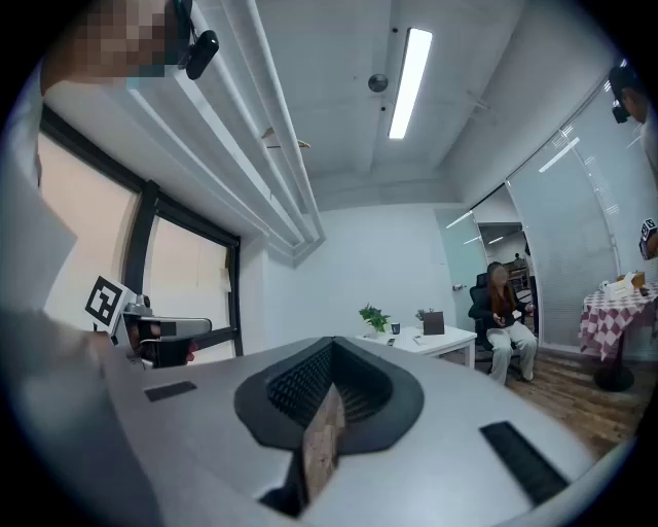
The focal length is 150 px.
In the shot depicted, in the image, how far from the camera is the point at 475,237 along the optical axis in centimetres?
215.4

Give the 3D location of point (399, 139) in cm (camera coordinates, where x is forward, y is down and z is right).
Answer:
(204.2, -201.3, 109.4)

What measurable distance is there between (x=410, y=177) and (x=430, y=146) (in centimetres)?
67.9

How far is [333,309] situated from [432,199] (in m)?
2.65

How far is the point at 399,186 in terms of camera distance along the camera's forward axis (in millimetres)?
2605

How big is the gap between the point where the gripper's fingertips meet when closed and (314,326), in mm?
2227

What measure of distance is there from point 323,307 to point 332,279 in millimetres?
423

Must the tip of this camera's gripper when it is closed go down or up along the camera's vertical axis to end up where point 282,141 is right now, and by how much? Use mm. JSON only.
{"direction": "up", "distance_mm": 737}

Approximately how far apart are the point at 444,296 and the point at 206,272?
2.92 meters

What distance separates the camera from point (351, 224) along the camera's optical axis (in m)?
2.40

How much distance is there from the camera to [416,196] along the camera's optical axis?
2551 mm

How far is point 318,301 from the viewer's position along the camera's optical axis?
2209mm

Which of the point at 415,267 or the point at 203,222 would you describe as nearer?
the point at 203,222

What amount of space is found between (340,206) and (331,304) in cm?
163.2

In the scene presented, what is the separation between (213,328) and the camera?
1015mm

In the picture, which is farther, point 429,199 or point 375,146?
point 429,199

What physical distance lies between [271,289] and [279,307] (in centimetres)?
24.1

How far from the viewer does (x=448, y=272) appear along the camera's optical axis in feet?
6.94

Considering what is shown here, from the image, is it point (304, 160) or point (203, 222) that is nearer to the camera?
point (203, 222)

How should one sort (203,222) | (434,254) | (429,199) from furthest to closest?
(429,199), (434,254), (203,222)

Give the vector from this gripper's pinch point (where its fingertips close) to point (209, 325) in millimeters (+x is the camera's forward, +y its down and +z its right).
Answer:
(88, 45, -183)

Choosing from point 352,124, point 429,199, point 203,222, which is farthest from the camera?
point 429,199

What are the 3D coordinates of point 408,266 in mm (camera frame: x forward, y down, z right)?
(2195, 51, 1140)

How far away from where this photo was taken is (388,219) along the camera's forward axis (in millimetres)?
2364

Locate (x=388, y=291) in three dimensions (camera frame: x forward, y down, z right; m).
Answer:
(2.152, 0.419, 0.801)

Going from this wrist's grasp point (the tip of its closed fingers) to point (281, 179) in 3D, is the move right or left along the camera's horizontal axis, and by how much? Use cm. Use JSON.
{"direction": "left", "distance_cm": 37.9}

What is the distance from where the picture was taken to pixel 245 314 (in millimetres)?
1236
